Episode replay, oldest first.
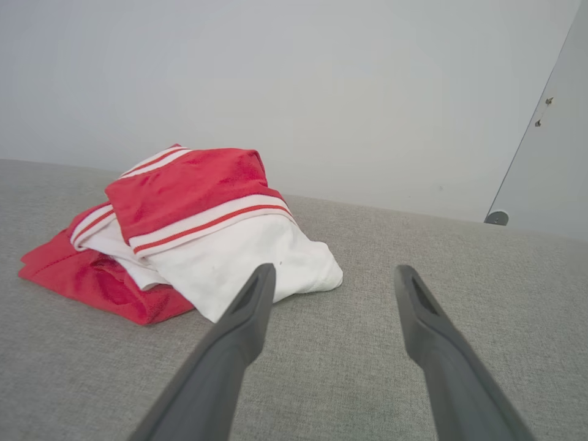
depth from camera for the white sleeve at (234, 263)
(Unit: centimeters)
21.5 centimeters
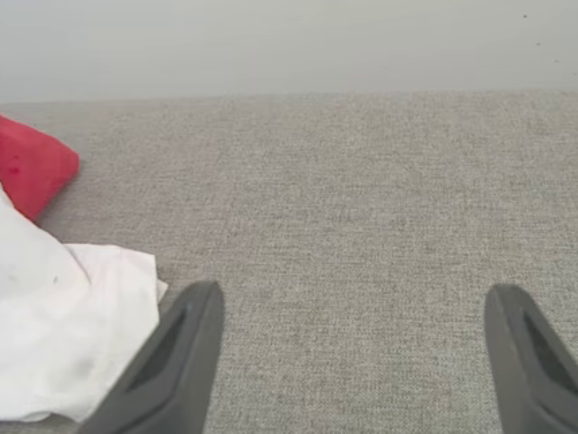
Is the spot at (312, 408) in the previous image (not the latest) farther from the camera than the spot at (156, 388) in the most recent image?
yep
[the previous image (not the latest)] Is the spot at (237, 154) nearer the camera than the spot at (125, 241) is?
nope
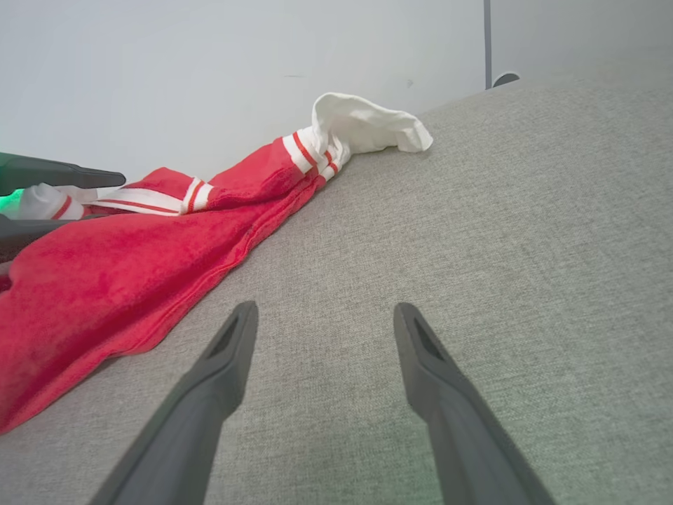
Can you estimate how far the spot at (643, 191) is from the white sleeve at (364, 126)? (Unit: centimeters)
17.2 centimeters
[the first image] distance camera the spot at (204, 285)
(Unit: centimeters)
20.6 centimeters
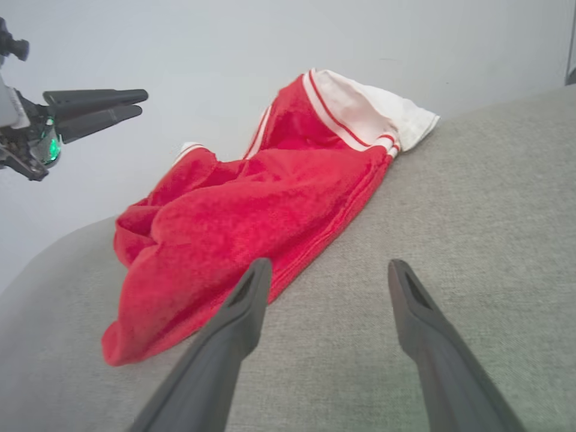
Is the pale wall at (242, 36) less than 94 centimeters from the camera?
yep
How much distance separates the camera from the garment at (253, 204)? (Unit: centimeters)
21.7 centimeters
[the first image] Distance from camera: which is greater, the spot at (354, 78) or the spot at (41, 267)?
the spot at (354, 78)
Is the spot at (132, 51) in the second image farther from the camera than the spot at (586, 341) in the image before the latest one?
yep
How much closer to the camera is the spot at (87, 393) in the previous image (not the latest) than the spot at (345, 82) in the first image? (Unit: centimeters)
28.6 centimeters
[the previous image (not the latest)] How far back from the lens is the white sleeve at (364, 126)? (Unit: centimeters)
26.1 centimeters
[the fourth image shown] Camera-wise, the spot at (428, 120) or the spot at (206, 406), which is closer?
the spot at (206, 406)
